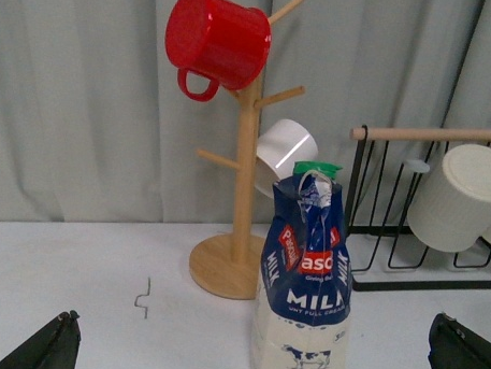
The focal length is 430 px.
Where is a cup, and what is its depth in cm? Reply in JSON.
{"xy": [218, 39], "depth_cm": 34.6}
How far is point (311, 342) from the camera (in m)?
0.315
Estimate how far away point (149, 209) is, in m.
0.610
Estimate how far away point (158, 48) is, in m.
0.472
